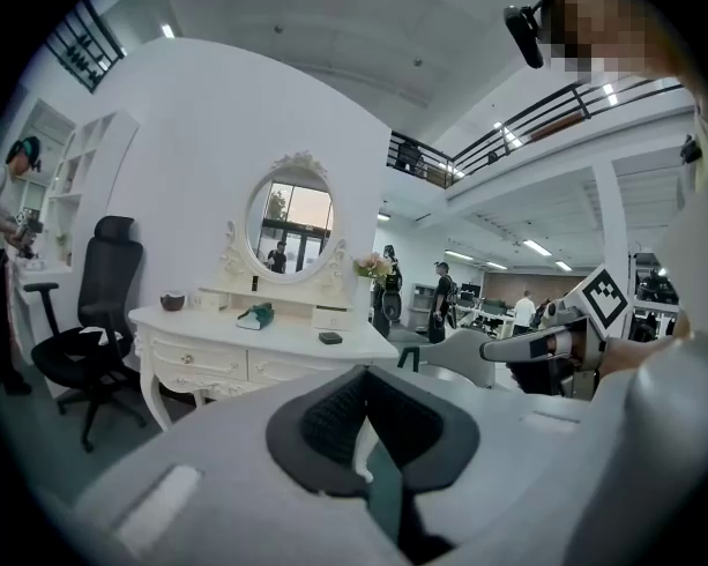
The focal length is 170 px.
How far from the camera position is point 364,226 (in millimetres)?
951

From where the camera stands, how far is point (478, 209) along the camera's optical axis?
2.369m

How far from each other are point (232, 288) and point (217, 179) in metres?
0.598

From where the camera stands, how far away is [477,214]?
2.835m

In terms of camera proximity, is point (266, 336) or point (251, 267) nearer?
point (266, 336)

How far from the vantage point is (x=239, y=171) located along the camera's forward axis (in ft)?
2.451

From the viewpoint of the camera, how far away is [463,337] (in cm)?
92.2

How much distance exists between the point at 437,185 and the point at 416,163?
24.04 inches

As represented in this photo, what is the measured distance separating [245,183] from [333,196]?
47.2 centimetres

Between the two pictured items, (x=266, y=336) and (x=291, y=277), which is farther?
(x=291, y=277)

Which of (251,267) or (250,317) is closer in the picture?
(250,317)

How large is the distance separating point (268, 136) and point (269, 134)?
1.7cm

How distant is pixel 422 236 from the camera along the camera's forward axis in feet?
13.057

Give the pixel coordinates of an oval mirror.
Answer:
(288, 221)

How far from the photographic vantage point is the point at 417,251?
3973mm

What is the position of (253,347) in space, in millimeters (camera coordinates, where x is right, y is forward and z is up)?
(-299, 467, -190)

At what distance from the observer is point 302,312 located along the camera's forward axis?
2.678 feet

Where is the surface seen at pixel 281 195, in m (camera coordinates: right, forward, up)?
(-0.395, 0.852, 0.468)
